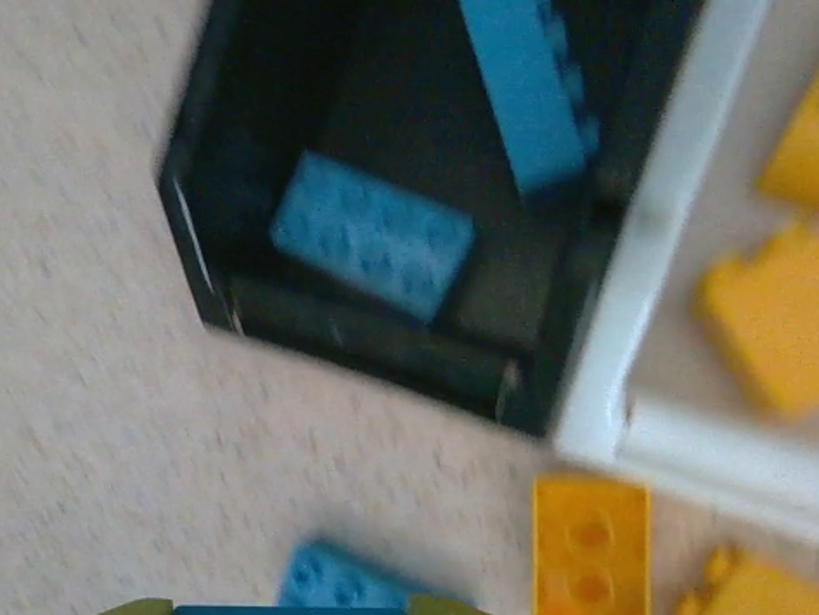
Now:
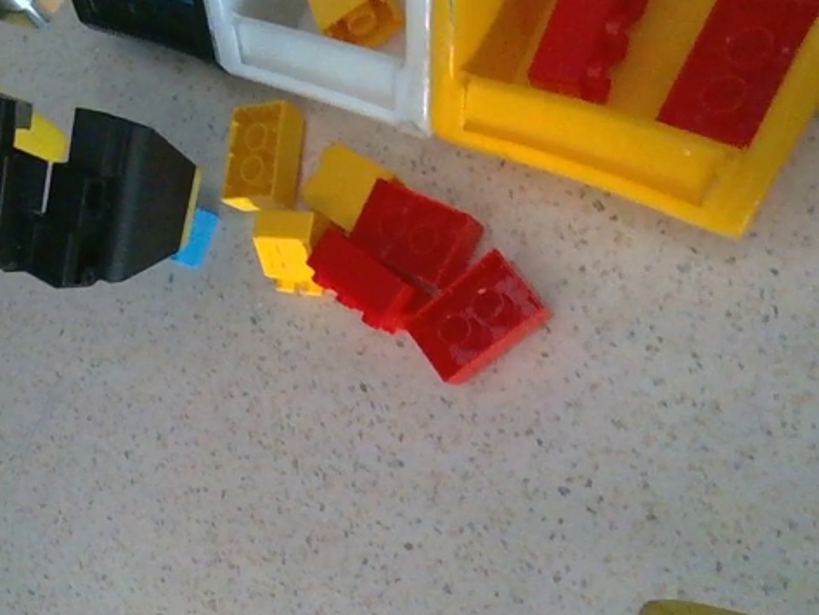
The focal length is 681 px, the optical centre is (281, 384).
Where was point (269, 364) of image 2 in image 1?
out of view
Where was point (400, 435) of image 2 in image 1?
out of view
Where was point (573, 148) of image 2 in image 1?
out of view
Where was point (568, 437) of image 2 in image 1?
out of view
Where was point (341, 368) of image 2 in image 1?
out of view
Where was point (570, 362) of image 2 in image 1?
out of view
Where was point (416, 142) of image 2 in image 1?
out of view
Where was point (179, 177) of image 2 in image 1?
out of view
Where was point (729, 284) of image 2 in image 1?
out of view
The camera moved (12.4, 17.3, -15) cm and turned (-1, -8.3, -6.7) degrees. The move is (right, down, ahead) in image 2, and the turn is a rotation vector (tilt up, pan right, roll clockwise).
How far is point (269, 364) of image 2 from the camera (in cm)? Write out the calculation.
In image 1: out of view, so can't triangulate
Depth by eye ~ 34.7 cm
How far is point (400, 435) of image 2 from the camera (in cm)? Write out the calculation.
In image 1: out of view, so can't triangulate
Depth by eye ~ 30.6 cm
